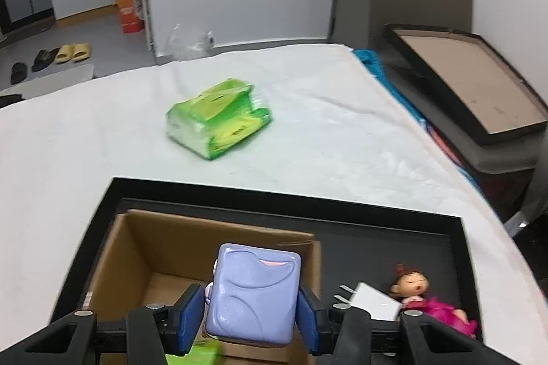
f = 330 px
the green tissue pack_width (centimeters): 8.8
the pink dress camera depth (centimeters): 30.3
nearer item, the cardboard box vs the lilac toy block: lilac toy block
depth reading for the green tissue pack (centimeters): 44.9
